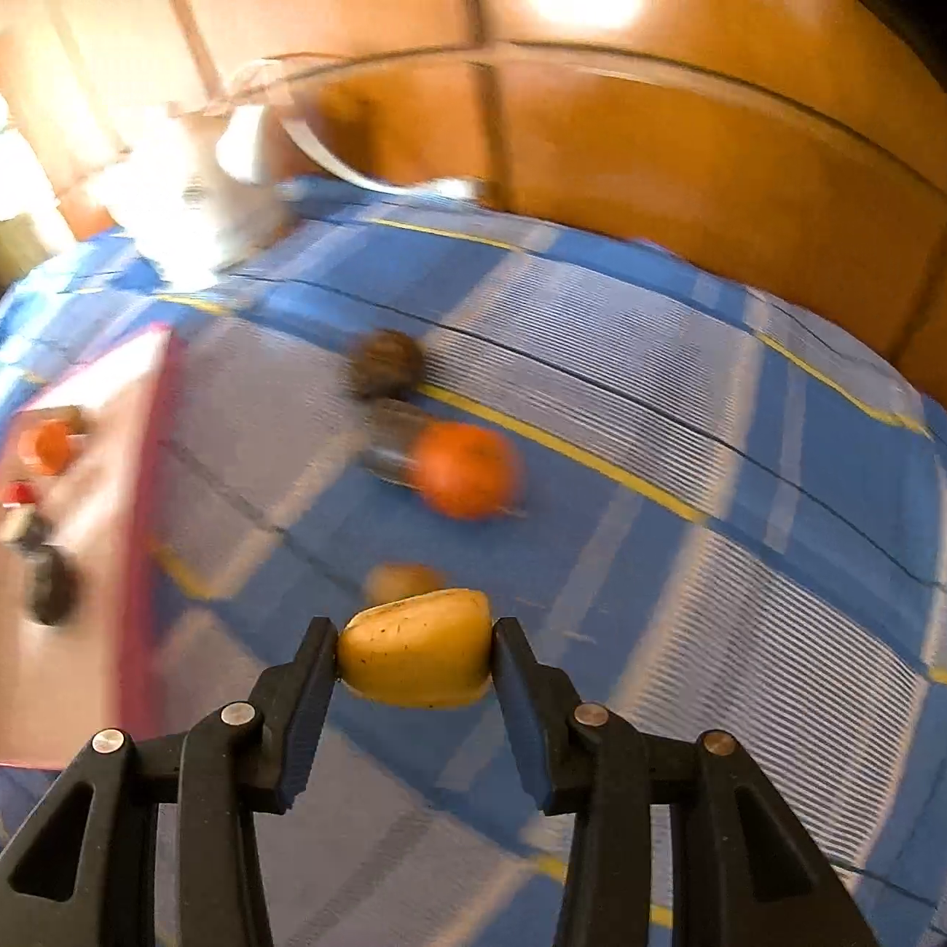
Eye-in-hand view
**Question:** If a banner gradually covered the image from the top down, which of the orange at (465, 465) or the yellow fruit at (424, 649) would be hidden first?
**Answer:** the orange

**Question:** If the camera faces along -z, as in OpenGL, which would have the smaller z coordinate, the orange at (465, 465) or the yellow fruit at (424, 649)?
**Answer:** the orange

**Question:** If a depth map placed the orange at (465, 465) at the distance where the yellow fruit at (424, 649) really is, would the mapped distance for the orange at (465, 465) be too high or too low?
**Answer:** too low

